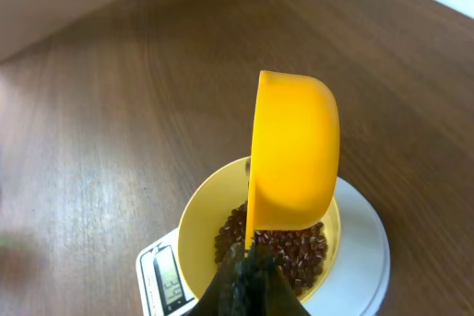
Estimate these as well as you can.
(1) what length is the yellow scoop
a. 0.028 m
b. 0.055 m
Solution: b
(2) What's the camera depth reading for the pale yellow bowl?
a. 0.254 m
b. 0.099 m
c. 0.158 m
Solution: a
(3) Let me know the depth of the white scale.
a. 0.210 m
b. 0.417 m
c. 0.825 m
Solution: a
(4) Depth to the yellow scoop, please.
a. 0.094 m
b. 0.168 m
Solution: a
